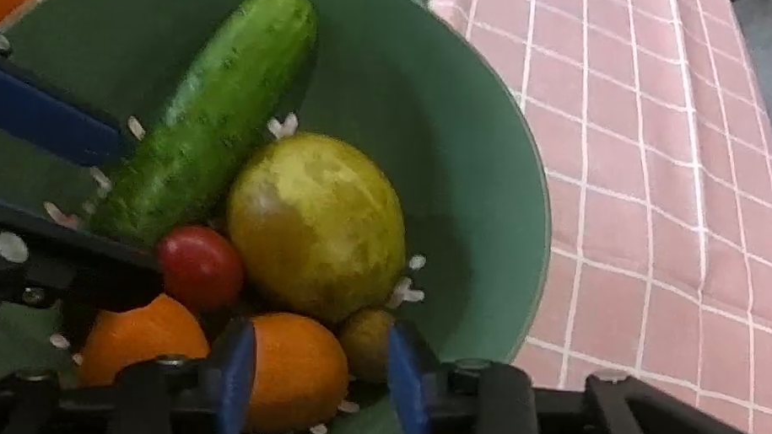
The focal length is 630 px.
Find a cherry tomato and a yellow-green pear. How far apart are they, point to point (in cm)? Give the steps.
Cherry tomato: at (202, 265), depth ≈ 19.7 cm
Yellow-green pear: at (318, 227), depth ≈ 19.9 cm
Offset in the image plane ≈ 3.8 cm
Depth offset = 19.9 − 19.7 = 0.2 cm
Total distance = √(offset in the image plane² + depth offset²) = √(3.8² + 0.2²) = 3.8 cm
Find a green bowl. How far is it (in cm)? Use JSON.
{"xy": [467, 120], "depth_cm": 23.1}
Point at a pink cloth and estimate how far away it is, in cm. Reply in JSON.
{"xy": [630, 56], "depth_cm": 37.7}
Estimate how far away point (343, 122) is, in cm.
27.3
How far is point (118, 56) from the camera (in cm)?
24.3
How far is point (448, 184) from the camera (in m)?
0.244
